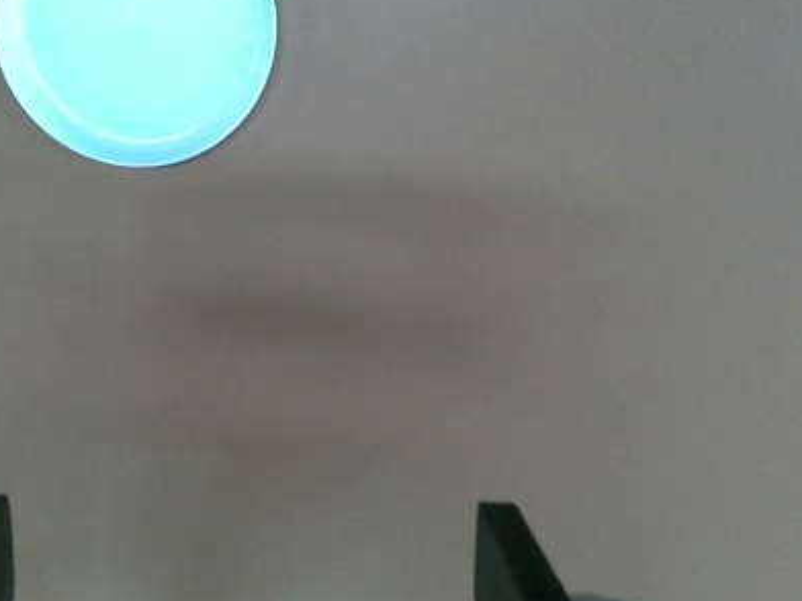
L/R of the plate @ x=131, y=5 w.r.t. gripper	Left
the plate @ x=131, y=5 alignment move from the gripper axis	Left by 99 millimetres / up by 168 millimetres
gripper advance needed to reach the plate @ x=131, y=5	381 millimetres
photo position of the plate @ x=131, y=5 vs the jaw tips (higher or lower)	Higher
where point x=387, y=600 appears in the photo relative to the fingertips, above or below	Below
